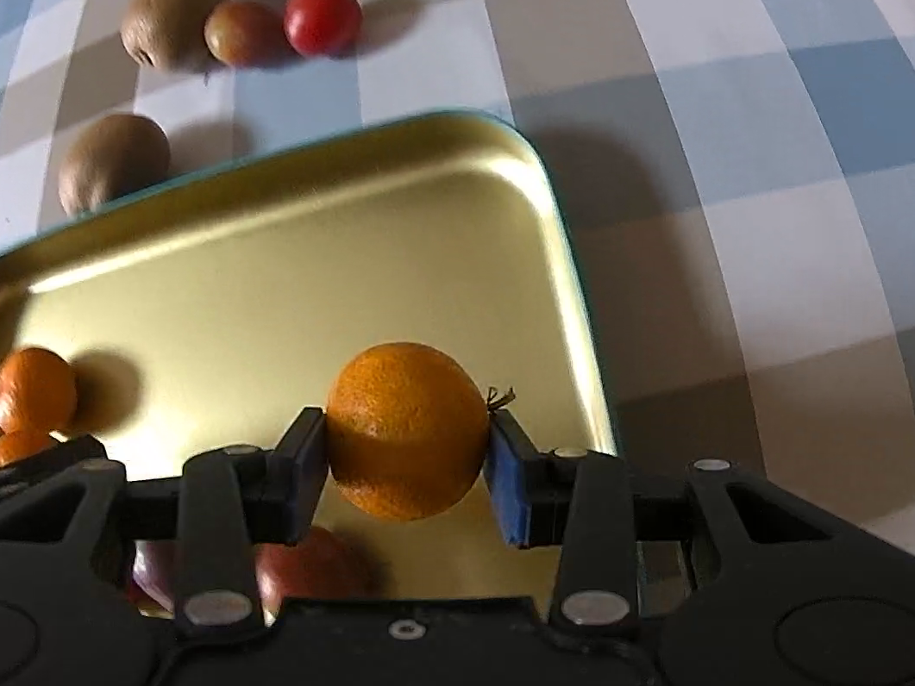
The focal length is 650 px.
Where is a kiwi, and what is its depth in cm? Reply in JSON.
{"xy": [161, 26], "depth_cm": 28.6}
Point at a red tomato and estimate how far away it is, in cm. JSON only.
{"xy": [324, 10], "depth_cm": 27.2}
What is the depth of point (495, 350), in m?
0.23
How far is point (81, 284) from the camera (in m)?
0.29
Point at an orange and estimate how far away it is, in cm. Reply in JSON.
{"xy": [405, 415], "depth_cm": 12.5}
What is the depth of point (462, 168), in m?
0.25
